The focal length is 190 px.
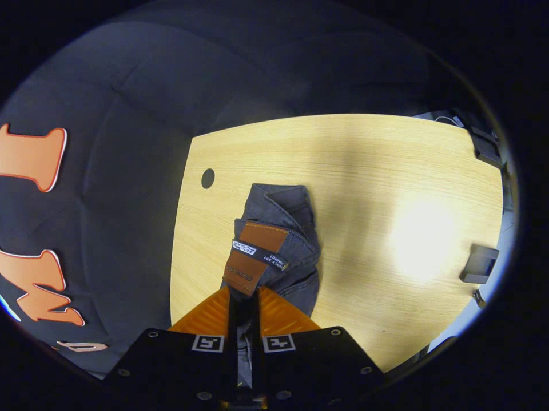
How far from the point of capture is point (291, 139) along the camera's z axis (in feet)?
1.146

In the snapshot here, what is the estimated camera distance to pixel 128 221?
0.429 metres

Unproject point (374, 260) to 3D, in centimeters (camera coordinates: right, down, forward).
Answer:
(15.9, 9.1, 24.3)

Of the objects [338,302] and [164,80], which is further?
[164,80]

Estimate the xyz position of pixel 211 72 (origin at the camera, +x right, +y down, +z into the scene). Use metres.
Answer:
(-0.176, -0.501, 0.425)

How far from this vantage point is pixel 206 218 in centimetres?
45.2

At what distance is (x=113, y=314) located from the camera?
360 mm

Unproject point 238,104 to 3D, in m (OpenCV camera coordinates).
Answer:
(-0.116, -0.435, 0.591)

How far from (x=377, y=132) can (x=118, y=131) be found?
0.618 meters

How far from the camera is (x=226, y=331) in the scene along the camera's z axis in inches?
2.90

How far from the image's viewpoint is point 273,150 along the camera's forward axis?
14.56 inches

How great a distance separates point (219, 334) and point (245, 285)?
0.057 m

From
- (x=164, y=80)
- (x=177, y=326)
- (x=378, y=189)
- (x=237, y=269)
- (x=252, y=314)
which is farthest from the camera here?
(x=164, y=80)

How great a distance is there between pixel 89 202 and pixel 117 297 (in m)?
0.406

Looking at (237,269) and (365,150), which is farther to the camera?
(365,150)

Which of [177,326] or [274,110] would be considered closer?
[177,326]

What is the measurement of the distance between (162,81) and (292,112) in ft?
1.763

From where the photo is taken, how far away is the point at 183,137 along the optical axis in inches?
20.75

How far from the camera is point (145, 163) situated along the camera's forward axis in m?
0.439

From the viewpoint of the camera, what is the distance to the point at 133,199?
431 millimetres

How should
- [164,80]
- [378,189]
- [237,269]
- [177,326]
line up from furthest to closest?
[164,80] > [378,189] > [237,269] > [177,326]

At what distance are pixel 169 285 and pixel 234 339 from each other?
685mm

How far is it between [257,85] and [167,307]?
107.7 cm
